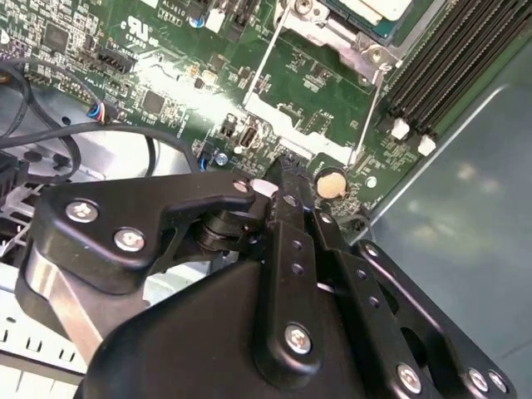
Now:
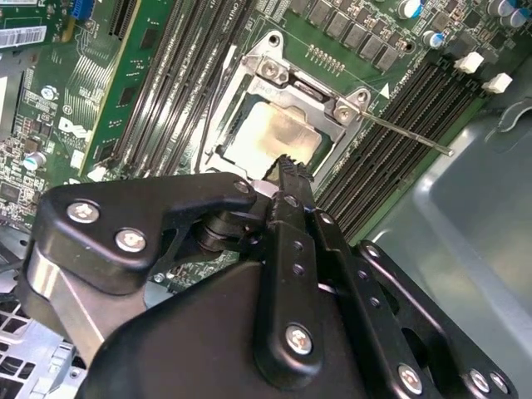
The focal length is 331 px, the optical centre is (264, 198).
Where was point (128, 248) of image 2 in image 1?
on the gripper
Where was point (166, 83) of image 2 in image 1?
out of view
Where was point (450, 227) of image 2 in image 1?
out of view
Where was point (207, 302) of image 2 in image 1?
on the gripper
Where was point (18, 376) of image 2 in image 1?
hidden
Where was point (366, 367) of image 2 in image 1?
on the gripper
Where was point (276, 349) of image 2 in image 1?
on the gripper
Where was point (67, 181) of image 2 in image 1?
[126, 20]
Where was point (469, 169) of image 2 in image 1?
out of view
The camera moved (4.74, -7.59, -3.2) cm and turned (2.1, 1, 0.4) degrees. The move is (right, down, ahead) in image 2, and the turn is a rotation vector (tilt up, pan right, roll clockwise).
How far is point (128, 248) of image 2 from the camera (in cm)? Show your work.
In image 1: it moves with the camera, so can't triangulate
Depth by eye ≈ 6.7 cm
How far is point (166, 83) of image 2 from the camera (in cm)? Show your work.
In image 1: out of view, so can't triangulate
Depth by eye ≈ 17.3 cm
